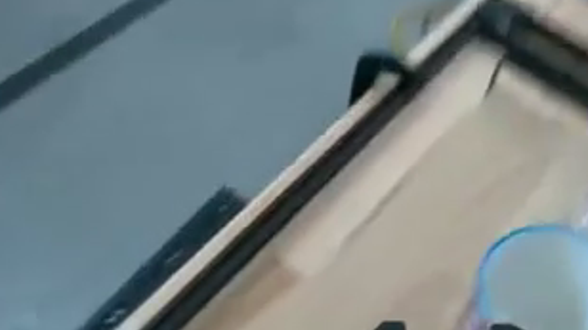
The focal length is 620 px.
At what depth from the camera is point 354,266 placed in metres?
0.58

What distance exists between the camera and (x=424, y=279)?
569mm

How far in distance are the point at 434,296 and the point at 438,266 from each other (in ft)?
0.11

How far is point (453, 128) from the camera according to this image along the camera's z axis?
2.226ft

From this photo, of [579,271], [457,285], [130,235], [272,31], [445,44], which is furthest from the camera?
[272,31]

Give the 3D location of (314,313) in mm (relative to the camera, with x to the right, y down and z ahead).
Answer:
(18, 134, 550)

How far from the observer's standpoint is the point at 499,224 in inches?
23.85

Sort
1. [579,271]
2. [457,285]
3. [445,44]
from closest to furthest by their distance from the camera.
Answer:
[579,271], [457,285], [445,44]

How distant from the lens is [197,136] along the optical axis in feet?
5.76

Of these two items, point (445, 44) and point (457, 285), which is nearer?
point (457, 285)

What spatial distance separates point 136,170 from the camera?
1686 mm

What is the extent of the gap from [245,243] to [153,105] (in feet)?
4.26

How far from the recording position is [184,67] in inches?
74.87

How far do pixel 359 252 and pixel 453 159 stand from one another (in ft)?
0.51

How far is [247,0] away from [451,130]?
1.51 m

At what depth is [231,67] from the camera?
190.6 cm

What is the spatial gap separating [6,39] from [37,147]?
1.351 ft

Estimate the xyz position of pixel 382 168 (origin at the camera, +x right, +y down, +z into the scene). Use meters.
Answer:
(0.094, 0.004, 0.644)

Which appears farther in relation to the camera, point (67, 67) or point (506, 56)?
point (67, 67)

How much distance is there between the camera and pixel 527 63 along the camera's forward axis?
2.426ft

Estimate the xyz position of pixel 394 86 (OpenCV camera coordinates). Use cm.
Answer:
(11.3, -8.7, 69.6)

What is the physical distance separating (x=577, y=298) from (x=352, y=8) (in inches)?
73.57

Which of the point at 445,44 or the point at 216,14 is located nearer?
the point at 445,44
